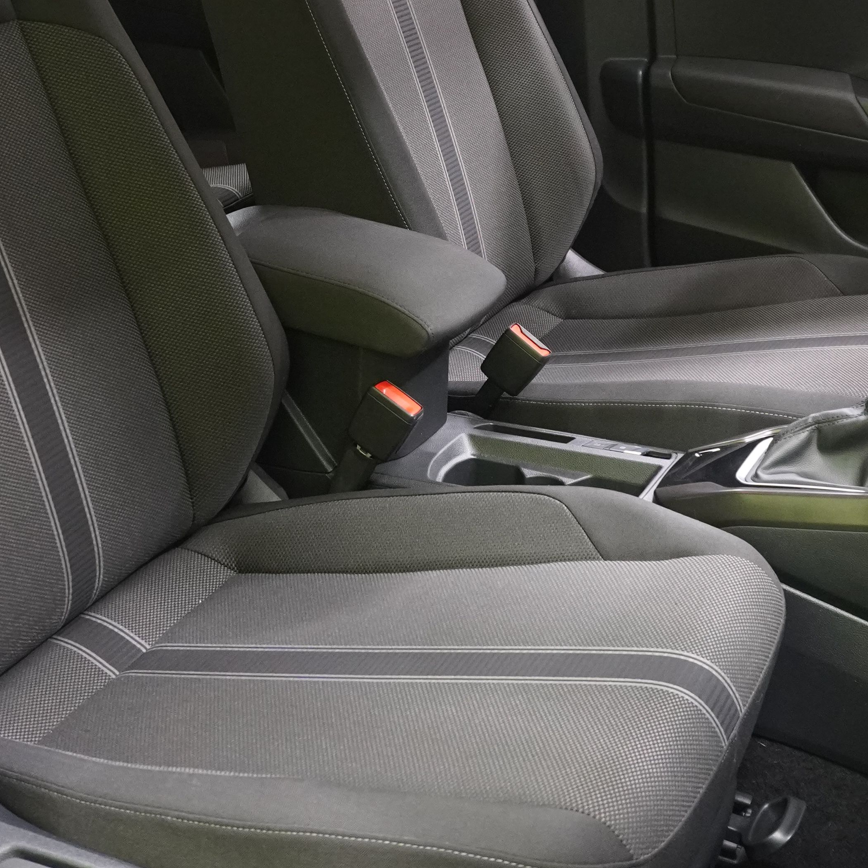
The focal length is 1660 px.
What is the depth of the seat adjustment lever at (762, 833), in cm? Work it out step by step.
Edge pixels: (724, 829), (800, 828)
Actual size ≈ 5.0 cm
Size in pixels = √((800 − 724)² + (829 − 828)²) = 76 px
Distance = focal length × actual size ÷ size in pixels = 1660 × 5.0 ÷ 76 = 109.2 cm
